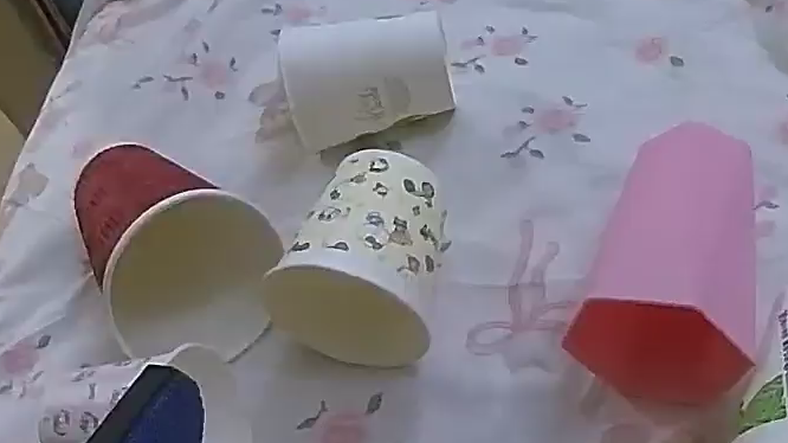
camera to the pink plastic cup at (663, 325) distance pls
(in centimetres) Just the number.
22.9
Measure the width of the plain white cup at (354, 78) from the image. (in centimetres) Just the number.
5.6
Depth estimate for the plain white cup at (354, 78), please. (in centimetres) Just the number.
35.3
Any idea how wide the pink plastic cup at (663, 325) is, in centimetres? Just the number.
5.8
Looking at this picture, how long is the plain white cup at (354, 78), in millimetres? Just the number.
82
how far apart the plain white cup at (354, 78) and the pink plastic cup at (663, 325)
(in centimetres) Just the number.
19.9
